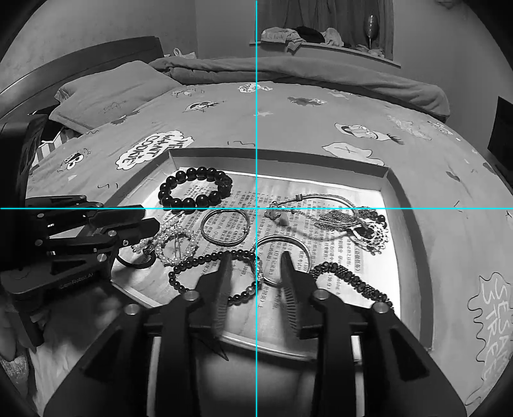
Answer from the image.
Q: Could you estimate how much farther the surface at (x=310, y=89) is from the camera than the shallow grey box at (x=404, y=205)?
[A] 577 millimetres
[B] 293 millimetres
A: [A] 577 millimetres
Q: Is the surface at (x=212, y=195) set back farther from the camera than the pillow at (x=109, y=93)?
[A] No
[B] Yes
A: [A] No
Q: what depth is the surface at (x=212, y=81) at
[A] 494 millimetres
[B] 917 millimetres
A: [B] 917 millimetres
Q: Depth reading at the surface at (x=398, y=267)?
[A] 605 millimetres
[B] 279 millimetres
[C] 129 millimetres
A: [C] 129 millimetres
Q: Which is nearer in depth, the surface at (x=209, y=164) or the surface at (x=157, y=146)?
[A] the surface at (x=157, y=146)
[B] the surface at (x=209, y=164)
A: [B] the surface at (x=209, y=164)
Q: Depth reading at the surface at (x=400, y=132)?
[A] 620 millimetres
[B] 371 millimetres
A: [B] 371 millimetres
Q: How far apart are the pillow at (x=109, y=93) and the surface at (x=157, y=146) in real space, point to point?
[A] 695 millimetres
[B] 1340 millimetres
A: [A] 695 millimetres
